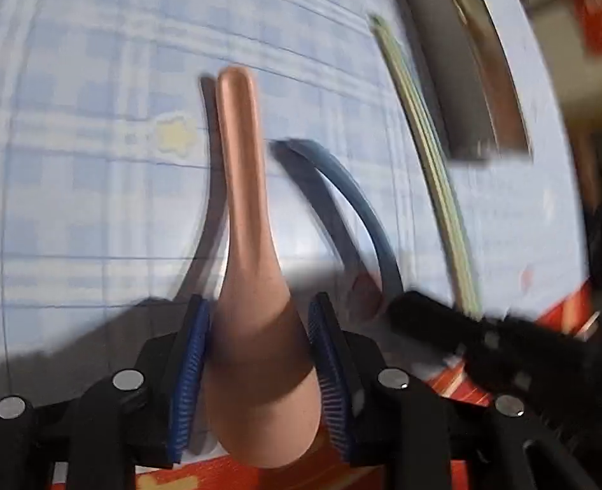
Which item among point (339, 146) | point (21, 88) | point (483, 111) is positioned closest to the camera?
point (21, 88)

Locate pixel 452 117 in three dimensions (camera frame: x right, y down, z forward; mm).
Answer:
(112, -90, 260)

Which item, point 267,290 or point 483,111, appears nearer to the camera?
point 267,290

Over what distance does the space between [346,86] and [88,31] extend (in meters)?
0.136

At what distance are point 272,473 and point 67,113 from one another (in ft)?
0.538

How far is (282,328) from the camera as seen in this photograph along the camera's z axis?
0.118m

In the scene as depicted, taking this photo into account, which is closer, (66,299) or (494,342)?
(66,299)

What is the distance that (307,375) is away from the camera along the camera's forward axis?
4.63 inches

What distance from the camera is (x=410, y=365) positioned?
0.698ft

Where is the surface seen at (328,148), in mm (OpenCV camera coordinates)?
(14, -46, 186)

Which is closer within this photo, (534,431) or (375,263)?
(534,431)

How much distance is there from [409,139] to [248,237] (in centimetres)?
15.2

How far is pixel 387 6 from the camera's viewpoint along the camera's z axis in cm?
24.4

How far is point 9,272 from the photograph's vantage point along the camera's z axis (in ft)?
0.314

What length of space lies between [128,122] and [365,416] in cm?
11.9

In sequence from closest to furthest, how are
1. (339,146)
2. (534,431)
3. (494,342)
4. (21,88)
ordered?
(534,431)
(21,88)
(494,342)
(339,146)

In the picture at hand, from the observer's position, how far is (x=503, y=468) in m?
0.057

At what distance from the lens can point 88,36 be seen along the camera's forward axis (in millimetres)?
114

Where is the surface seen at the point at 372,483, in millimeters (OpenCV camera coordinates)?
(43, 134, 189)

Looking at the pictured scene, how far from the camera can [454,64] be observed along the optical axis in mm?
246

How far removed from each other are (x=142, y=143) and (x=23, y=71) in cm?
5.3

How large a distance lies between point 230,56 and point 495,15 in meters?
0.487

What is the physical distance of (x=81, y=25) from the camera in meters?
0.112
